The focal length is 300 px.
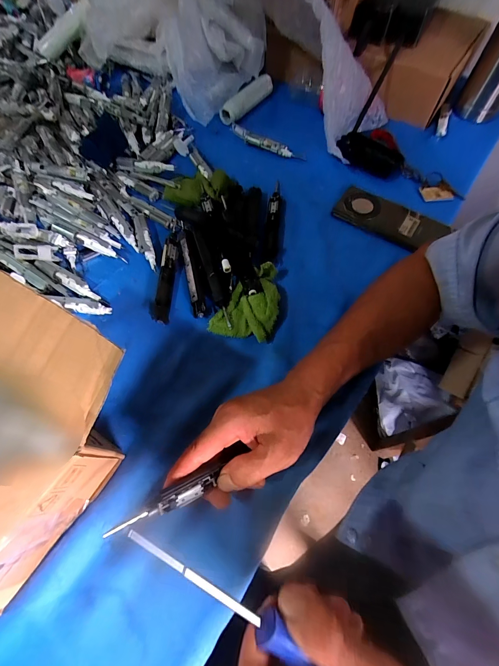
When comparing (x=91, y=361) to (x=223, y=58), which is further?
(x=223, y=58)

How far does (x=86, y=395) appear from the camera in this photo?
229mm

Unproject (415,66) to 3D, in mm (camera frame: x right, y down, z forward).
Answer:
(293, -469, 527)

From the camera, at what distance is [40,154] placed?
1.668ft

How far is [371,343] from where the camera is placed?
31.1cm

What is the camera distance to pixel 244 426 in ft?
0.851

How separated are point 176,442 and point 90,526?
0.105m

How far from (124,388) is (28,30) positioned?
853mm

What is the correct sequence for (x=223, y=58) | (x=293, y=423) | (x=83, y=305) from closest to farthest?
(x=293, y=423) → (x=83, y=305) → (x=223, y=58)

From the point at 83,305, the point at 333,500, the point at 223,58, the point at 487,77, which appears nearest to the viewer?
the point at 83,305

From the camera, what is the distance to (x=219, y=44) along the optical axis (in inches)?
22.55

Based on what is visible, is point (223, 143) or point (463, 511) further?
point (223, 143)

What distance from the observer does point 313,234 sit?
451 mm

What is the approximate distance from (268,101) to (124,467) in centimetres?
66.7

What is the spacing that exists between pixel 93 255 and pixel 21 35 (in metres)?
0.669

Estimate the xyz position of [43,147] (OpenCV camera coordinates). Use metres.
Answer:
(-0.348, -0.314, 0.506)

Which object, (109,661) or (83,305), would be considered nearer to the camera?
(109,661)

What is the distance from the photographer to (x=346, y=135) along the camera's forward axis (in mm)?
509

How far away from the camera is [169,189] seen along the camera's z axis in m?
0.455

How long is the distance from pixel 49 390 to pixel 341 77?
0.574 meters

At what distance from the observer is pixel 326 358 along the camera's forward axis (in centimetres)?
29.9

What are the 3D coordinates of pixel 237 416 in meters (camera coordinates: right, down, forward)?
(-0.010, 0.072, 0.259)

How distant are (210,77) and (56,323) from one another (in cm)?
64.3
